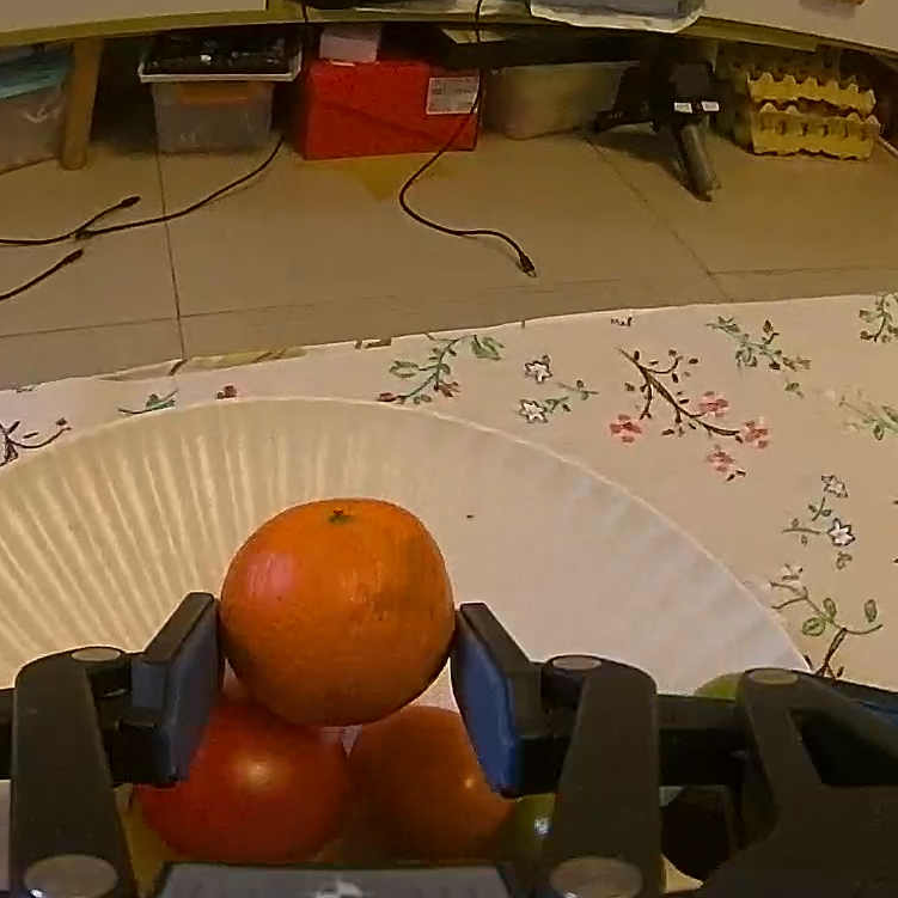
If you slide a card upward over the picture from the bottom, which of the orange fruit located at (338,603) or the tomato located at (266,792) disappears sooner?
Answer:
the tomato
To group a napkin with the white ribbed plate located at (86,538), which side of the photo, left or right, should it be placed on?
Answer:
left
